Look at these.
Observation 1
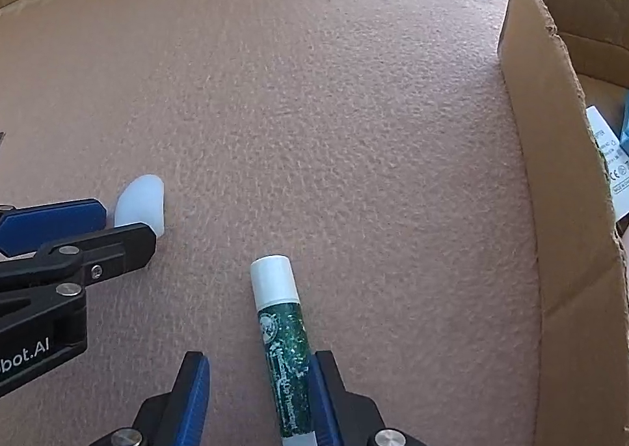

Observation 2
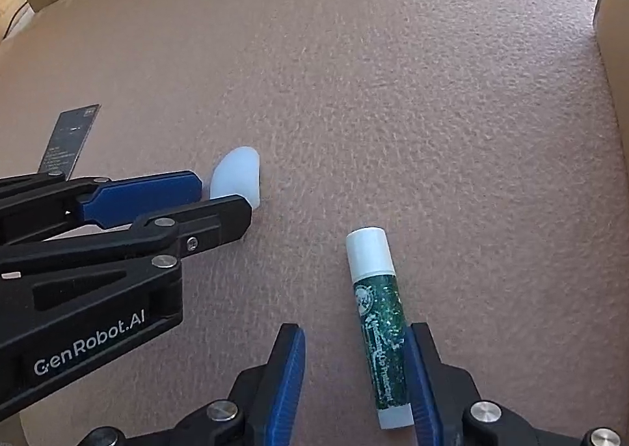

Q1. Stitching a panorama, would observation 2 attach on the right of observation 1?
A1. no

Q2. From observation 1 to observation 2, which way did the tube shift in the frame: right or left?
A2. right

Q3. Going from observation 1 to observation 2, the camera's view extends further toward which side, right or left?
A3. left

